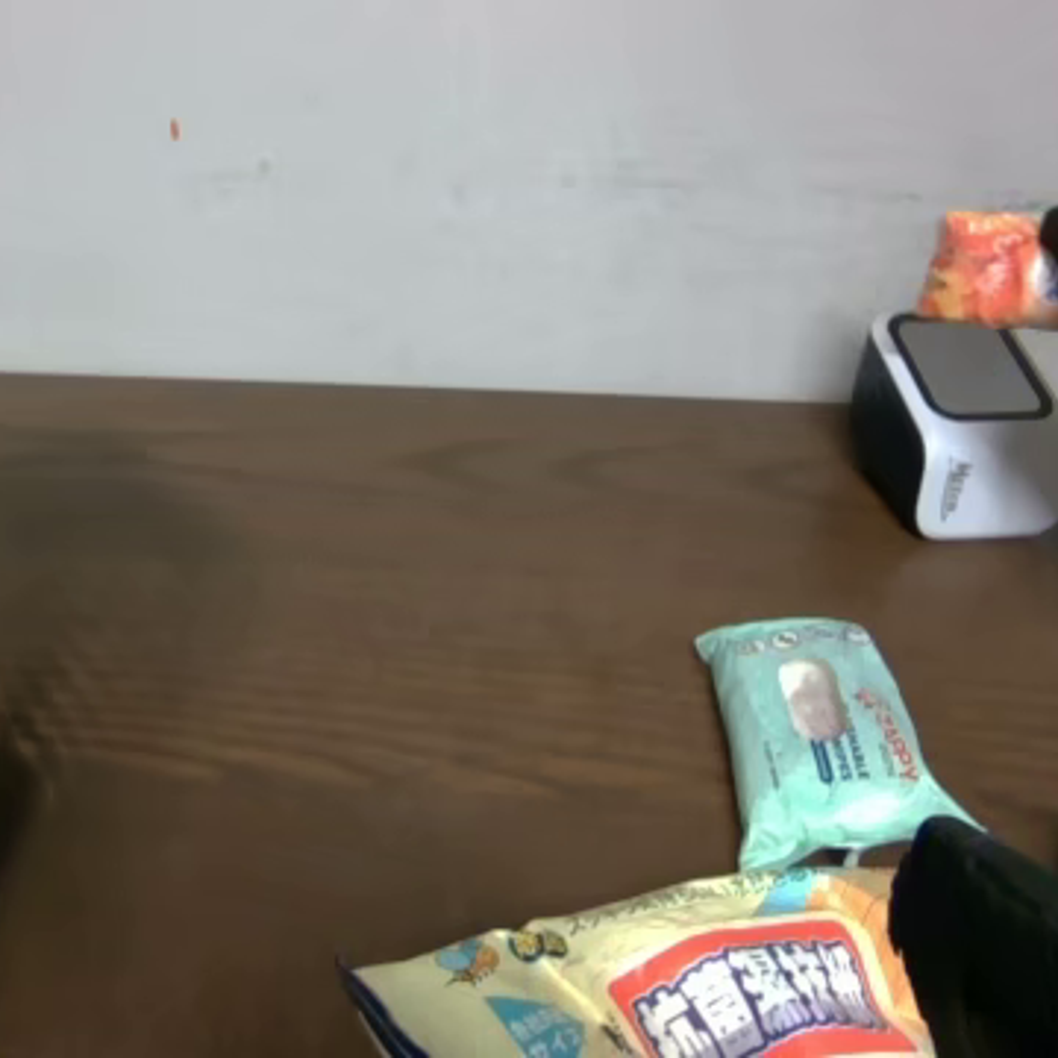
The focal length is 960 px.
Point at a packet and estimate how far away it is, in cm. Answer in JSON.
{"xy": [988, 271], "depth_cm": 42.3}
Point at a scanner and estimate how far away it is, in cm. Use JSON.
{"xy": [974, 427], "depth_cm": 48.8}
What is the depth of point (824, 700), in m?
0.369
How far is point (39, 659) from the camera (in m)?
0.429
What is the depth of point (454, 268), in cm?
60.6
